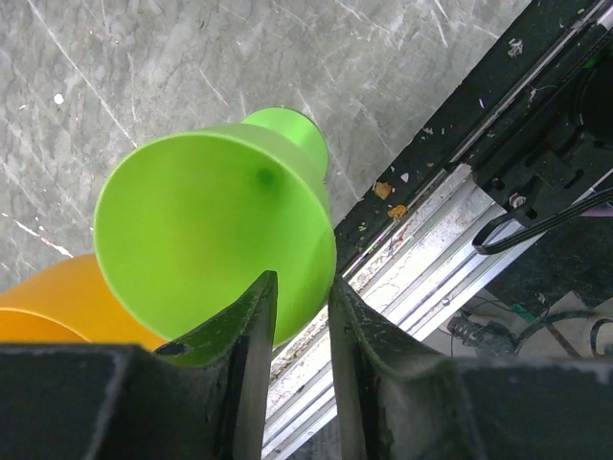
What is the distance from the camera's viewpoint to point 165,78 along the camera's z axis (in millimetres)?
263

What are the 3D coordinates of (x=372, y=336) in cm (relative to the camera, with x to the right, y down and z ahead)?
(1.6, 2.6, 9.2)

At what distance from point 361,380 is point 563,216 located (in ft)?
0.699

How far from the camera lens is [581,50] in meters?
0.237

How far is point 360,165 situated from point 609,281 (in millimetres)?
739

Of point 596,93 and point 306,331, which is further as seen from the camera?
point 306,331

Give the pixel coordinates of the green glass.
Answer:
(211, 211)

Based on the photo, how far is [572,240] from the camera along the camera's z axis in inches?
27.76

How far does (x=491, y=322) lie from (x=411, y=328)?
3.209 feet

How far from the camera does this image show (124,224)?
138 mm

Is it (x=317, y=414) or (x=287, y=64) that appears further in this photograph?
(x=317, y=414)

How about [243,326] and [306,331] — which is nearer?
[243,326]

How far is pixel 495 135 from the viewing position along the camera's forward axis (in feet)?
0.855

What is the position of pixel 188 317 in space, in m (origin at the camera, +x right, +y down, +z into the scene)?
(-0.048, 0.035, 0.153)

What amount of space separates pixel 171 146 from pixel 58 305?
0.264ft

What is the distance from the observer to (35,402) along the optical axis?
31 millimetres

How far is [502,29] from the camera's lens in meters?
0.238

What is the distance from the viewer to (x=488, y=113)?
10.70 inches
